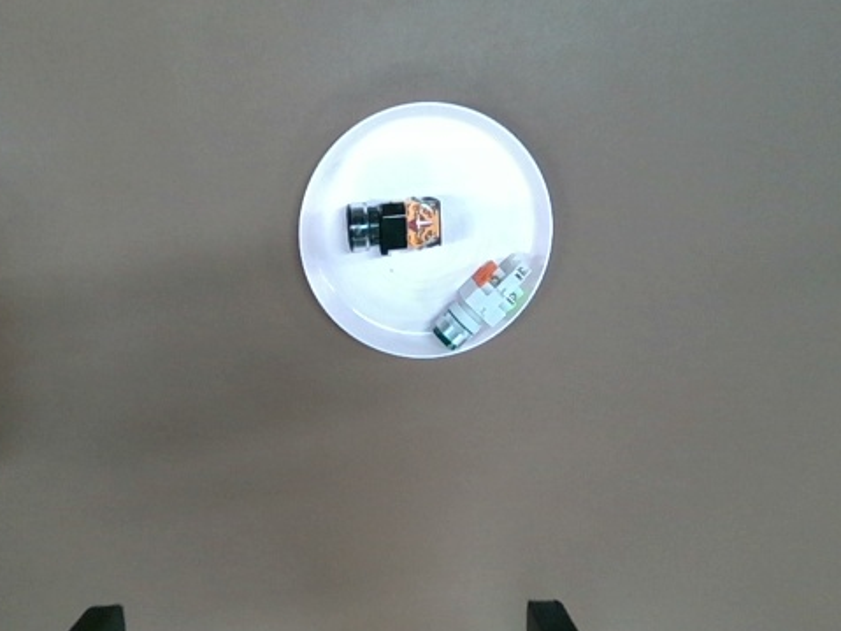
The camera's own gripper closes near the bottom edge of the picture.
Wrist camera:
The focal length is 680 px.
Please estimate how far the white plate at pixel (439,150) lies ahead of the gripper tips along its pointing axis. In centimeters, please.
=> 34.8 cm.
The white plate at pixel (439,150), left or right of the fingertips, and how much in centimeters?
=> 6.4 cm to the right.
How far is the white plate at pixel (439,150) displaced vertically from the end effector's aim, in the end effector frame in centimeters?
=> 17.8 cm up.
